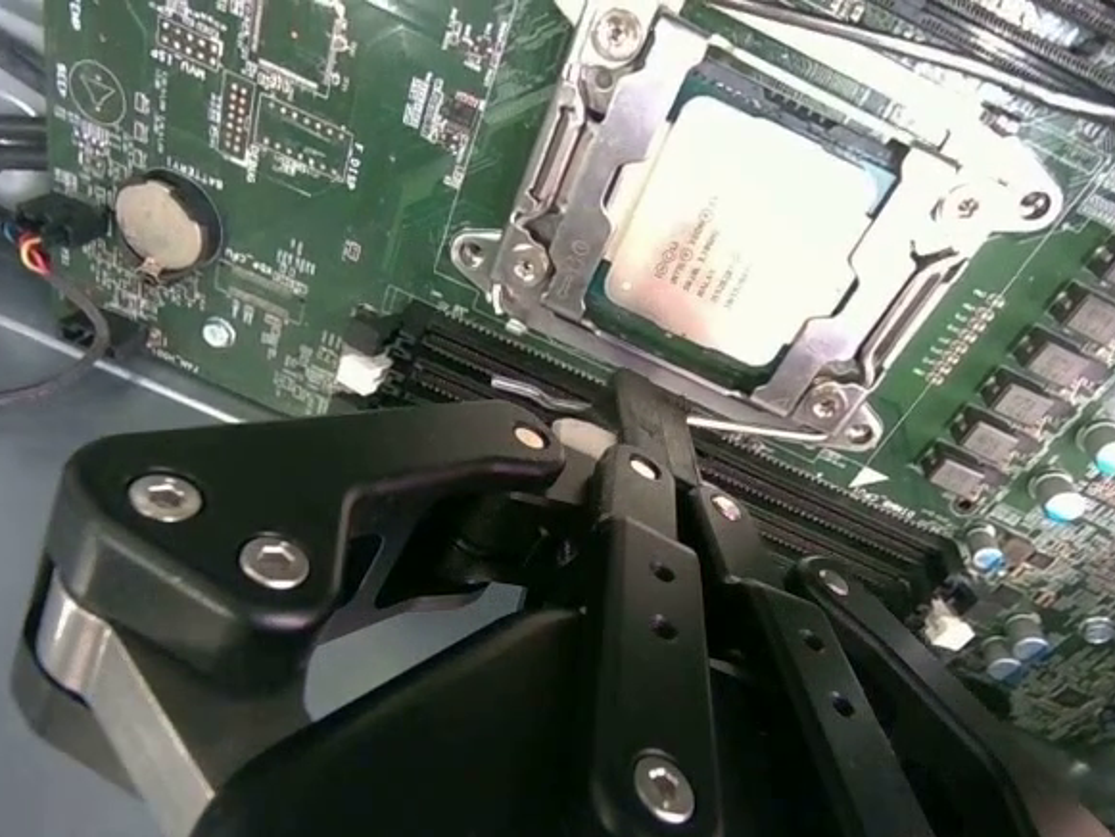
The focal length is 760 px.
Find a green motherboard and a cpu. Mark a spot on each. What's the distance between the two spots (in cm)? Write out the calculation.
Green motherboard: at (336, 212), depth ≈ 16.5 cm
Cpu: at (762, 233), depth ≈ 14.4 cm
Difference across the image ≈ 8.9 cm
Depth difference = 16.5 − 14.4 = 2.1 cm
Straight-line distance = √(difference across the image² + depth difference²) = √(8.9² + 2.1²) = 9.1 cm
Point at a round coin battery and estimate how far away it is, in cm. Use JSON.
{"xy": [166, 223], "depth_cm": 16.7}
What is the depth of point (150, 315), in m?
0.188
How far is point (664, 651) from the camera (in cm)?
8.1
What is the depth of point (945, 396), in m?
0.165
